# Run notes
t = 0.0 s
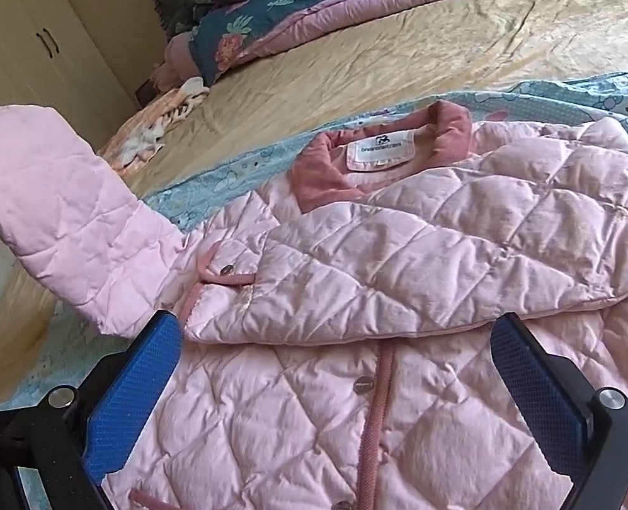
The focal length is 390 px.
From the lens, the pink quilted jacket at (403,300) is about 0.283 metres away.
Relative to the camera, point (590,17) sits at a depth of 0.526 metres.
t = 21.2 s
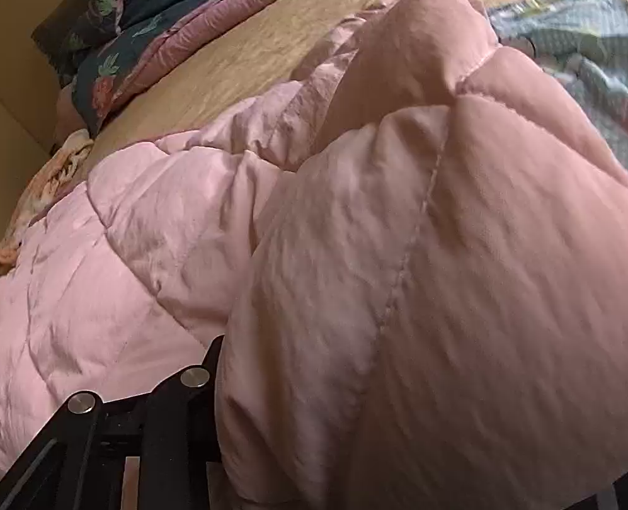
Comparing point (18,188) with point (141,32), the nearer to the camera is point (141,32).
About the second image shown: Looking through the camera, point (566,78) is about 0.205 metres away.
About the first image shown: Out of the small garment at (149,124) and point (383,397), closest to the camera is point (383,397).
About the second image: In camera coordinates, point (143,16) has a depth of 1.060 metres.
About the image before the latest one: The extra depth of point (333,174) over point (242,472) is 0.195 metres.
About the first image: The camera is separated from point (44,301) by 0.702 metres.
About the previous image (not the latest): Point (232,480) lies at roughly 0.259 metres from the camera.
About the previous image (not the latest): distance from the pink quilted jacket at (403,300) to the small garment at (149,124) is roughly 1.110 metres
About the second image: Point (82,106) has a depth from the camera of 1.116 metres.
